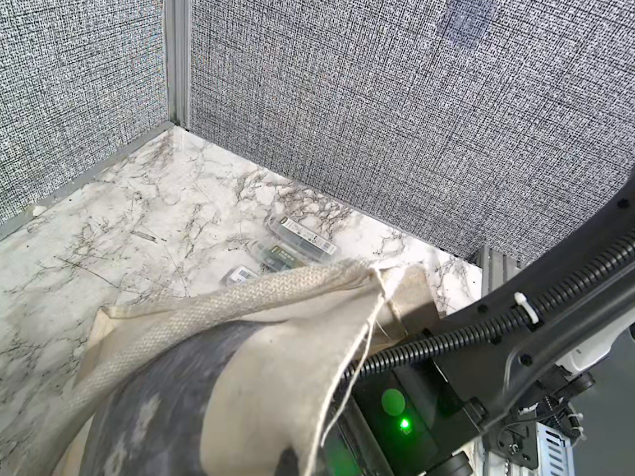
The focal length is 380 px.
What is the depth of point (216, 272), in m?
0.57
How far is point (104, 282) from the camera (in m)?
0.51
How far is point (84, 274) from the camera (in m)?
0.51
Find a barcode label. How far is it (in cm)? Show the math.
Position in the image: (290, 225)
Edges: (283, 220), (334, 251)
Apparent size = √((334 − 283)² + (251 − 220)²) = 60 px
Actual size ≈ 10.6 cm
Distance from the camera = focal length × actual size / apparent size = 380 × 10.6 / 60 = 67.1 cm
